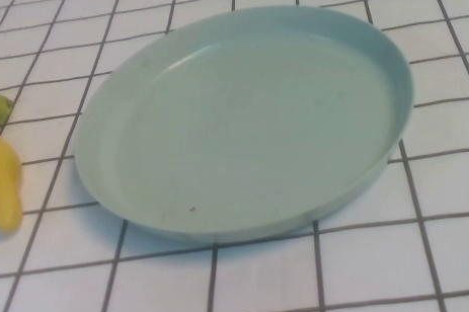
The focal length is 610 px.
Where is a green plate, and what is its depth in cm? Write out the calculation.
Location: (245, 125)
Opposite edges: (79, 172), (412, 77)
Size in the image = √((412 − 79)² + (172 − 77)²) = 346 px
True size ≈ 19.7 cm
Depth = focal length × true size ÷ size in the image = 610 × 19.7 ÷ 346 = 34.7 cm
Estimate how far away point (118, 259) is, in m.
0.32
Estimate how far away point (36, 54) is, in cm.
47.5
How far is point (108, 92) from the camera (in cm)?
39.0
